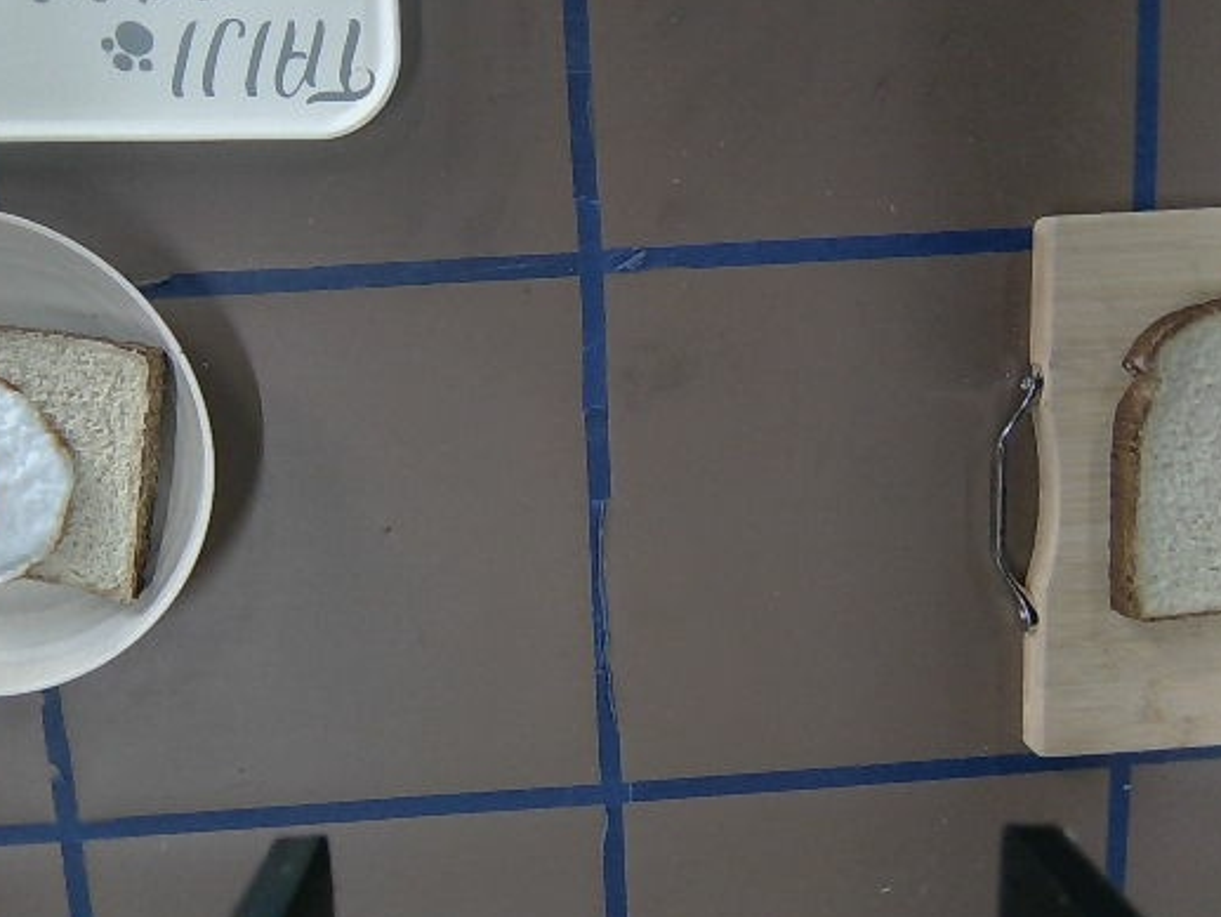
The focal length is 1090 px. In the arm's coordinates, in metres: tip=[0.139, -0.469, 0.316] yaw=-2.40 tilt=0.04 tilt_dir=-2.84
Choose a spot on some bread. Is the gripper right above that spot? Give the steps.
Bread: at (1219, 425)
Where the gripper would land: (581, 513)
Offset right in the image ≈ 0.268 m
Offset up in the image ≈ 0.037 m
Image right, in the arm's axes = (cos(yaw), sin(yaw)) = (cos(-2.40), sin(-2.40)) = (-0.737, -0.675)
Image up, in the arm's axes = (-sin(yaw), cos(yaw)) = (0.675, -0.737)
Move = offset right * image right + offset up * image up = 0.268 * (-0.737, -0.675) + 0.037 * (0.675, -0.737) = (-0.173, -0.208) m
Target = tip + move = (0.139, -0.469) + (-0.173, -0.208) = (-0.034, -0.677) m
Distance to move = sqrt((-0.173)^2 + (-0.208)^2) = 0.271 m
Lined up (within 0.02 m)? 0.271 >= 0.02, so no
